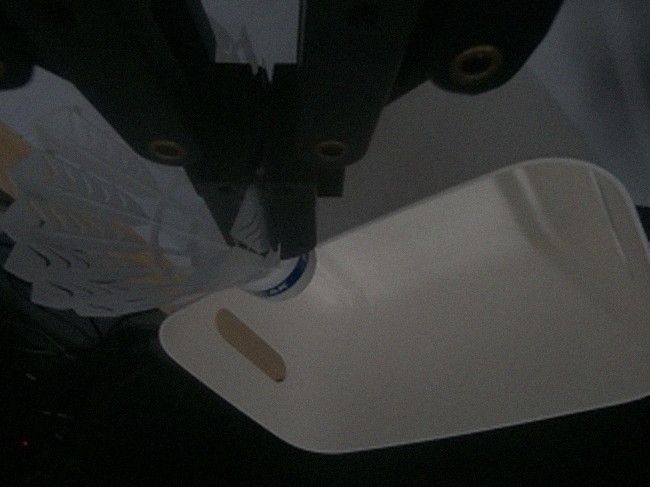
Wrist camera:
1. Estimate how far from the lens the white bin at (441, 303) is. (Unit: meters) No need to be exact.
0.38
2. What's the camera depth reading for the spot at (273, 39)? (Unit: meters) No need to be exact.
0.29
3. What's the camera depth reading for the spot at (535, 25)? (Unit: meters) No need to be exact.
0.05
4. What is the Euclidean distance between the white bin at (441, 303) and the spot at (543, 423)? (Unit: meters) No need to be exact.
0.94
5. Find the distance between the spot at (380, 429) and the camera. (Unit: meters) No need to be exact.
0.33
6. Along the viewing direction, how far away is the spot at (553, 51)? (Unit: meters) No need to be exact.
0.27
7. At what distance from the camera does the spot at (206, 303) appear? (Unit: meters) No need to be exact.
0.31
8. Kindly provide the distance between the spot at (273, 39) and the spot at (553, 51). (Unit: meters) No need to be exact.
0.18
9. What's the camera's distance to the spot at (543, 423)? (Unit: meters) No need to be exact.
1.10
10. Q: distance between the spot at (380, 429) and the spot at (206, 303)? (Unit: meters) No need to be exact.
0.16
